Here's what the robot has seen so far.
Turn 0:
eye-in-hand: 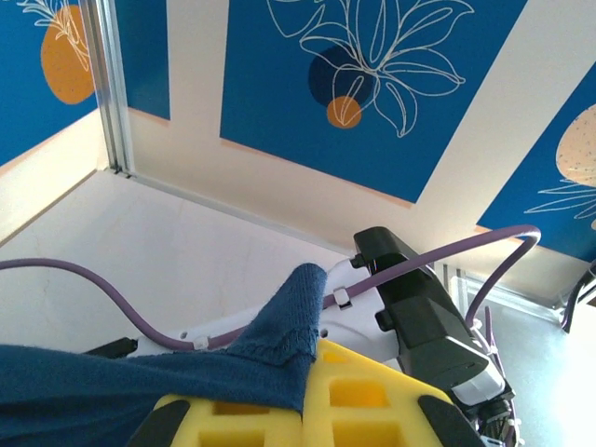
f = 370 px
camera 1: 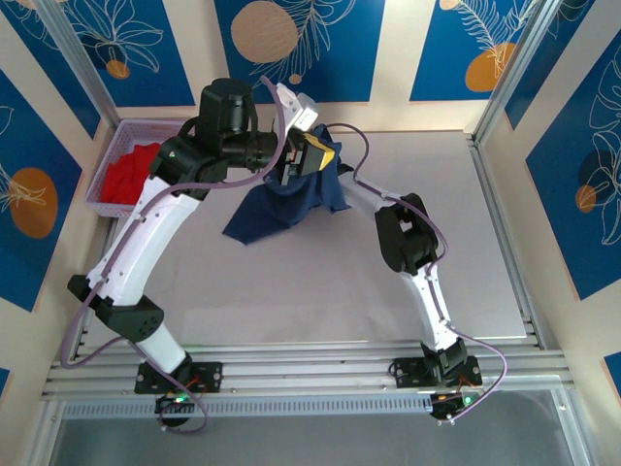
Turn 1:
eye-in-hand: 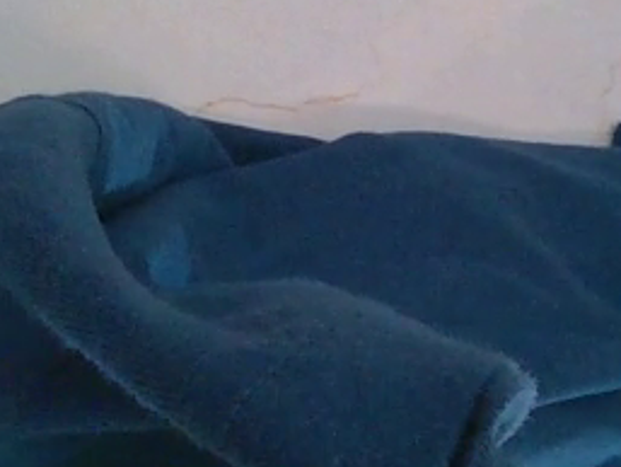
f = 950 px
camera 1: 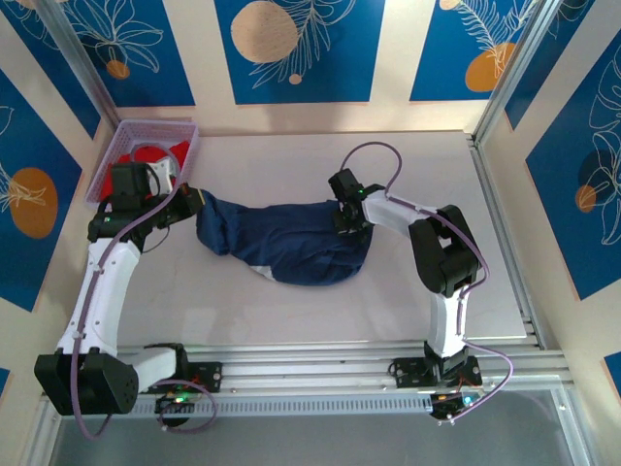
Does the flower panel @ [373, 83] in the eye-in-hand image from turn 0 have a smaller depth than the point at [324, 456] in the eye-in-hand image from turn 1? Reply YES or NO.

NO.

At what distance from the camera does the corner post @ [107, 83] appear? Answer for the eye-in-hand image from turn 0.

Approx. 705 mm.

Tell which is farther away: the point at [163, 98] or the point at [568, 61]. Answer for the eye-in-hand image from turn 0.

The point at [163, 98].

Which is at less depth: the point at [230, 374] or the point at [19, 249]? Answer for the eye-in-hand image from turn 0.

The point at [230, 374].

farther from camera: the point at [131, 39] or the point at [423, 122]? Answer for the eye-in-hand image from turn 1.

The point at [423, 122].

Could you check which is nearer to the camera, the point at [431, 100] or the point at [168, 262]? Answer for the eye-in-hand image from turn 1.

The point at [168, 262].

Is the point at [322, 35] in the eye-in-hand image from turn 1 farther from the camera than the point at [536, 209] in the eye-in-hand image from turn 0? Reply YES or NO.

NO.

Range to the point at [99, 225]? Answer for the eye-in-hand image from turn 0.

Approx. 683 mm.

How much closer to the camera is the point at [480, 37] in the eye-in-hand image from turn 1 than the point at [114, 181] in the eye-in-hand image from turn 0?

325 mm.

